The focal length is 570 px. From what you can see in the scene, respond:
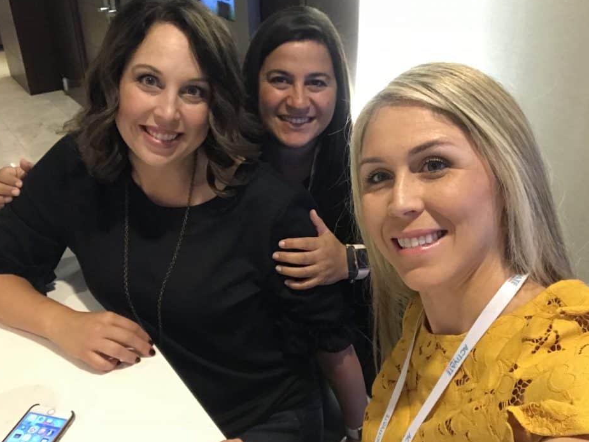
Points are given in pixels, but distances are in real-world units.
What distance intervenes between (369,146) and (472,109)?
162mm

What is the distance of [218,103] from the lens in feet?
3.79

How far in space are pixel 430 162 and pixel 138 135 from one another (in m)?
0.63

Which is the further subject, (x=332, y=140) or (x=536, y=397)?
(x=332, y=140)

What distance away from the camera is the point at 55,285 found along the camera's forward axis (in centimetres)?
131

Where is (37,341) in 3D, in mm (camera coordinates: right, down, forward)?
(-494, 232, 1098)

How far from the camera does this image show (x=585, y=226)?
56.5 inches

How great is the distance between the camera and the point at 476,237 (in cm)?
81

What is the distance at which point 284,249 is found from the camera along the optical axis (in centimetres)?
116

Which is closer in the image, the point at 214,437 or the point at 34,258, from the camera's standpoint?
the point at 214,437

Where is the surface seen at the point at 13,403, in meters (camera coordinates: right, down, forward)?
(-0.47, 0.30, 0.95)

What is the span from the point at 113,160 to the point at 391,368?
0.71 metres

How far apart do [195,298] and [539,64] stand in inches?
39.8

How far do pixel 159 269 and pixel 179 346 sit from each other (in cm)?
18

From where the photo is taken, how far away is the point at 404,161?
32.3 inches

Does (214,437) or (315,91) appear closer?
(214,437)

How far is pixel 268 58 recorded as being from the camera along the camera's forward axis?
59.2 inches

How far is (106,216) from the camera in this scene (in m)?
1.23

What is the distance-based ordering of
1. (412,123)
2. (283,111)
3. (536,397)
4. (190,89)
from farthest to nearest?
(283,111)
(190,89)
(412,123)
(536,397)

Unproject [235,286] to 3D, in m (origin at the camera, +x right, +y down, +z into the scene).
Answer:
(-0.12, 0.14, 1.17)

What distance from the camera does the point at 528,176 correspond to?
81cm

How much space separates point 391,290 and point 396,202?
314 mm

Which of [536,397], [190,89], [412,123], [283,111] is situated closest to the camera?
[536,397]
